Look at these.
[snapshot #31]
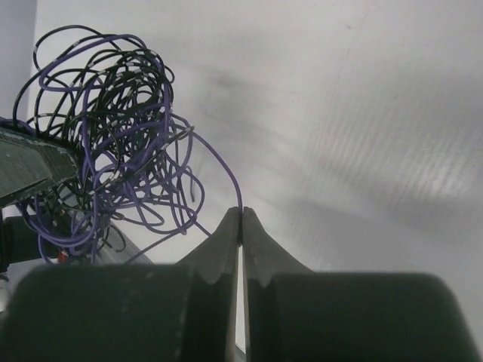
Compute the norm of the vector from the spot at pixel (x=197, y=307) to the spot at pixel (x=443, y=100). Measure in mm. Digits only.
155

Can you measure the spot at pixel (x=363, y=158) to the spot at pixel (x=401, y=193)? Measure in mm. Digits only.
27

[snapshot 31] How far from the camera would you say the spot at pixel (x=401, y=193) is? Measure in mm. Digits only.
150

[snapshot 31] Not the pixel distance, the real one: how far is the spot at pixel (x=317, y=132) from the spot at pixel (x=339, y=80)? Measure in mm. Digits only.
32

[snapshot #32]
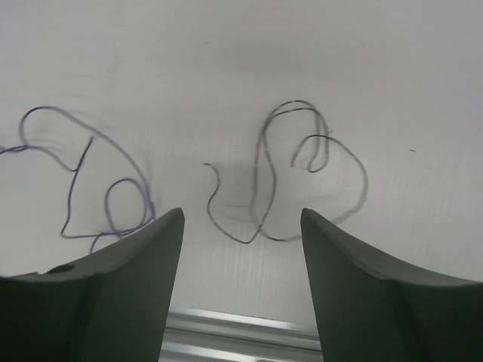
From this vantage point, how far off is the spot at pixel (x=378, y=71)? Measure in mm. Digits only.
279

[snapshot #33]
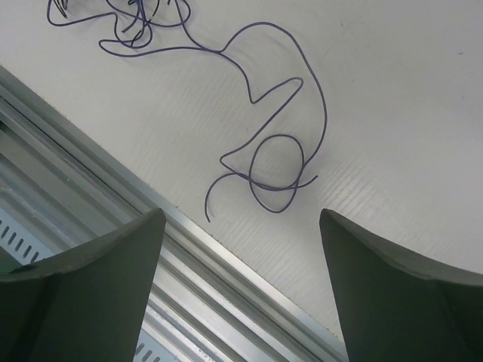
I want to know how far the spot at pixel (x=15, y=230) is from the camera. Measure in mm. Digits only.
328

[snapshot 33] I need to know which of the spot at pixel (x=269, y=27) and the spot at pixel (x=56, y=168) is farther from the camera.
spot at pixel (x=56, y=168)

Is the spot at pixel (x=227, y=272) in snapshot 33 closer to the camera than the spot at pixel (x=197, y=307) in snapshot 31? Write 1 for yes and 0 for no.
0

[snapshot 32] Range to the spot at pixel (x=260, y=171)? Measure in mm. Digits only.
290

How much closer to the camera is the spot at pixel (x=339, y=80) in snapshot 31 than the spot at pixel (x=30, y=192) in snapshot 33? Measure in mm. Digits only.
150

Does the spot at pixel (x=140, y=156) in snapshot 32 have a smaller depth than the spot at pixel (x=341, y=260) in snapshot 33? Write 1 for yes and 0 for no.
0

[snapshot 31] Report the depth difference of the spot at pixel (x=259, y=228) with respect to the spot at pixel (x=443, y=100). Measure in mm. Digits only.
-25

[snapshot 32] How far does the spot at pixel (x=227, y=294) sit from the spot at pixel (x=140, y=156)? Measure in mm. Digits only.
166

